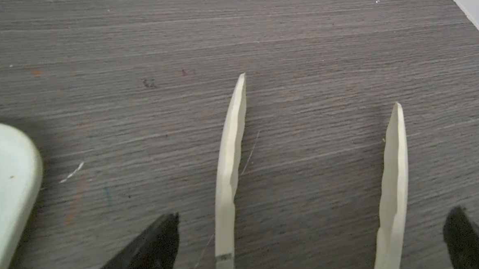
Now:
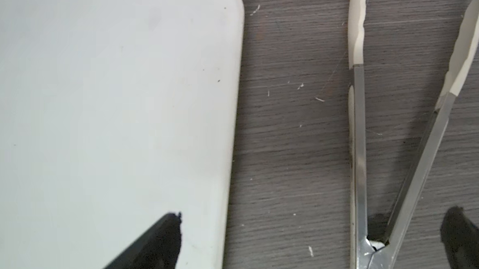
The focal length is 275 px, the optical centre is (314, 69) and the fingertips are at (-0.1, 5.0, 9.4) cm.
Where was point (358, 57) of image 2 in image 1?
[224, 242]
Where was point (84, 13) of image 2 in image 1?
out of view
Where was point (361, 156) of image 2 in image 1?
out of view
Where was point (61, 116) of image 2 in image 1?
out of view
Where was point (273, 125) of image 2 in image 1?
out of view
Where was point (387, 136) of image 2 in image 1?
out of view
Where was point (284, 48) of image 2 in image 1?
[110, 234]
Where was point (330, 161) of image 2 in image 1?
out of view
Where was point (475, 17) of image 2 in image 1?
[396, 144]
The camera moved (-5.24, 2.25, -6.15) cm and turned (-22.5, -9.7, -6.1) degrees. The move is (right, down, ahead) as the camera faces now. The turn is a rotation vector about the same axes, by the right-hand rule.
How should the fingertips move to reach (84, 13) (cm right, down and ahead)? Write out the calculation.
Same point in image 1: out of view, so can't triangulate
Estimated depth ≈ 22.0 cm
Right of the camera ≈ -18.4 cm
Down from the camera ≈ -4.3 cm
From the fingertips = (right, down, depth) − fingertips = (-18.4, -4.3, 22.0) − (-0.1, 5.0, 9.4) = (-18.3, -9.3, 12.6) cm
Between the fingers? no
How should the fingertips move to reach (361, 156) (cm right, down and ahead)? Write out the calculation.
Same point in image 1: out of view, so can't triangulate
Estimated depth ≈ 19.4 cm
Right of the camera ≈ 3.3 cm
Down from the camera ≈ 5.7 cm
From the fingertips = (right, down, depth) − fingertips = (3.3, 5.7, 19.4) − (-0.1, 5.0, 9.4) = (3.4, 0.7, 10.0) cm
Between the fingers? no
